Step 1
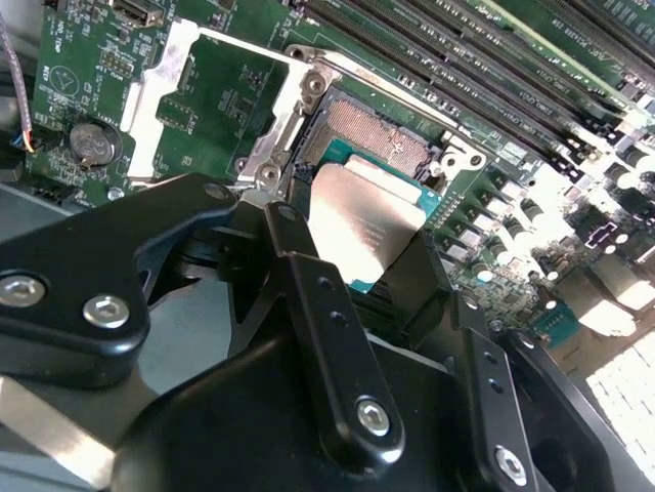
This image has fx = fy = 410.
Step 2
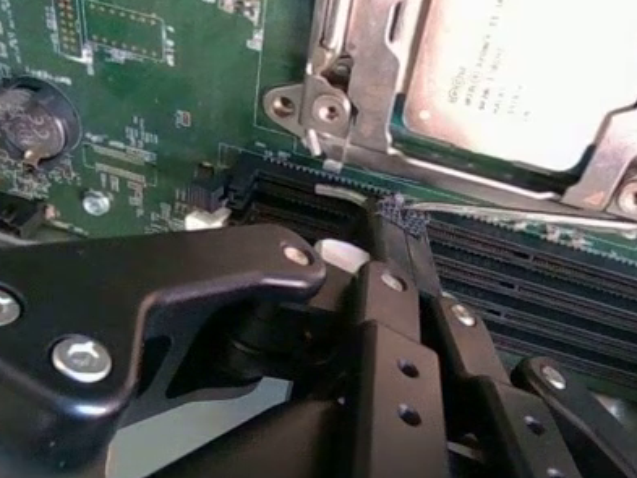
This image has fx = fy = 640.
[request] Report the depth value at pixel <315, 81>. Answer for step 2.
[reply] 14.0 centimeters
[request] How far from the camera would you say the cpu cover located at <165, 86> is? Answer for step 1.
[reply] 12.9 centimeters
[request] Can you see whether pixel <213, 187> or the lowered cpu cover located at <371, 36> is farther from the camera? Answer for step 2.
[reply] pixel <213, 187>
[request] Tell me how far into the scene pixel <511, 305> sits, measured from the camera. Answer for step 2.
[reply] 16.7 centimeters
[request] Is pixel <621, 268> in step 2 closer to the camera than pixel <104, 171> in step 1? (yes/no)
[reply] yes
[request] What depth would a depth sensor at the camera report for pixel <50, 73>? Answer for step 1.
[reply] 17.3 centimeters
